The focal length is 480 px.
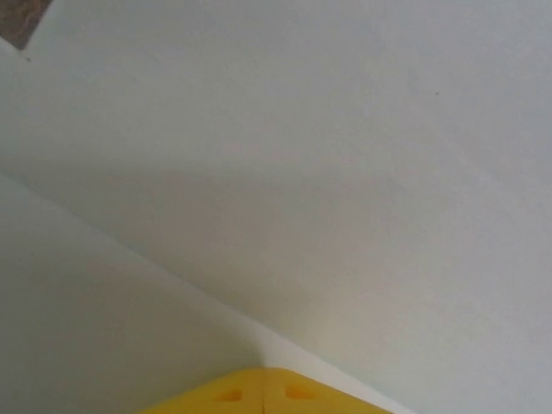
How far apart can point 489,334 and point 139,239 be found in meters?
0.070

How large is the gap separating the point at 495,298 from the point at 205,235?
0.057m

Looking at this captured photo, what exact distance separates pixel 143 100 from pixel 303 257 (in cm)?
3.6

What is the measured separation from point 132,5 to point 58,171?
0.026 meters

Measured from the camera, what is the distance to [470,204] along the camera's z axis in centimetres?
8.4

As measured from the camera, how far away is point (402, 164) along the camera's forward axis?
79 mm

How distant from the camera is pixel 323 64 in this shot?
0.072 m

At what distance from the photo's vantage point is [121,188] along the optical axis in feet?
0.237

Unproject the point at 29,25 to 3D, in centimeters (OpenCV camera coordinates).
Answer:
(-3.3, -2.4, 6.3)

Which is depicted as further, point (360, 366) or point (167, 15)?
point (360, 366)

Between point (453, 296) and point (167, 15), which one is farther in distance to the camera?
point (453, 296)

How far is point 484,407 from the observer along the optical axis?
106 mm

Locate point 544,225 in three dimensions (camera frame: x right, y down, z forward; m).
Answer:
(0.048, 0.003, 0.088)

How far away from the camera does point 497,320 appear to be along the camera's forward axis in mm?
96

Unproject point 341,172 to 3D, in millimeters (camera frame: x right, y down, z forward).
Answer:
(10, -5, 78)

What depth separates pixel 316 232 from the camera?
0.081 meters

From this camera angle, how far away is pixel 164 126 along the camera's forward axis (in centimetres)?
7.1

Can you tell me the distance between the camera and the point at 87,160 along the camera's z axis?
7.0 centimetres

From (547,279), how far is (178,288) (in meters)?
0.070

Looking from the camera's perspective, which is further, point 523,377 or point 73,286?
point 523,377

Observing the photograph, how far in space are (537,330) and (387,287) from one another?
3.6 cm
